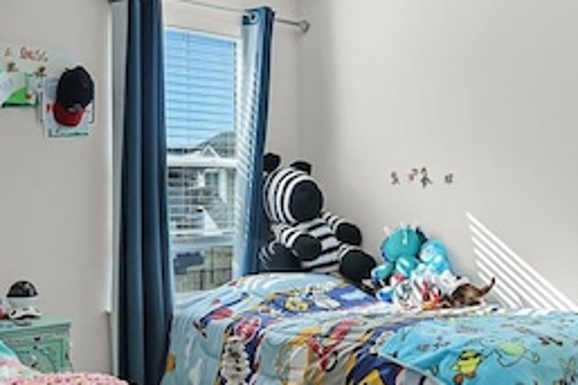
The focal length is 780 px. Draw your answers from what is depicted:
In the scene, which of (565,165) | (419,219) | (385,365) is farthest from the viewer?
(419,219)

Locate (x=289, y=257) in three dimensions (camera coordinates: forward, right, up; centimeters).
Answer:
(399, 1, -34)

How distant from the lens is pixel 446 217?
3811 millimetres

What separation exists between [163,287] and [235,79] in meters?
1.27

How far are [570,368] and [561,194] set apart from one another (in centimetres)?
98

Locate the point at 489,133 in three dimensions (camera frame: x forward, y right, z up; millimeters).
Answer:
(3625, 947, 275)

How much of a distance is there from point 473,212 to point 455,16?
37.8 inches

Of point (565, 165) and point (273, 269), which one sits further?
point (273, 269)

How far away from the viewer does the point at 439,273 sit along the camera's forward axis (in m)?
3.65

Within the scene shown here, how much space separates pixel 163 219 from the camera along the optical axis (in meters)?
3.71

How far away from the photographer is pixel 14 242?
342cm

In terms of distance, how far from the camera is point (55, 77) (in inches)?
140

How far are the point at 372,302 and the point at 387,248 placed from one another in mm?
373

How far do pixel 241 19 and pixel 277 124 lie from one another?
0.62 m

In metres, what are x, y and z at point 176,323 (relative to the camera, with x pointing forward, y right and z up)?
(3.69, -0.52, -0.62)

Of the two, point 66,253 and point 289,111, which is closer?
point 66,253

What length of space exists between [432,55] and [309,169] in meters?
0.93

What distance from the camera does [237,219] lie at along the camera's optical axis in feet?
14.0

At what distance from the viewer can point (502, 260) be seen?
3552 mm

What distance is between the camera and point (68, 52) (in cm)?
361

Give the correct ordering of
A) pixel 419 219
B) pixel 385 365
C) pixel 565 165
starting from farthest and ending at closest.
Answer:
pixel 419 219 > pixel 565 165 > pixel 385 365

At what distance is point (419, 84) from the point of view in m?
3.94
